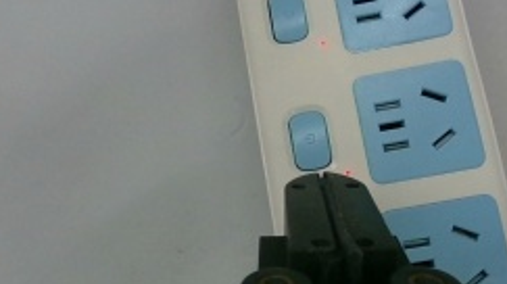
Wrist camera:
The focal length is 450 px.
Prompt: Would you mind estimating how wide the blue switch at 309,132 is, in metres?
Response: 0.010 m

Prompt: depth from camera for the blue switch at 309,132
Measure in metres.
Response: 0.140 m

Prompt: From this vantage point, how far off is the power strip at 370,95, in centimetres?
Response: 14.0 cm

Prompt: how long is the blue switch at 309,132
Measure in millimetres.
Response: 18 mm

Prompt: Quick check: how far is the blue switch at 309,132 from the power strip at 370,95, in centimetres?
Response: 2.2 cm

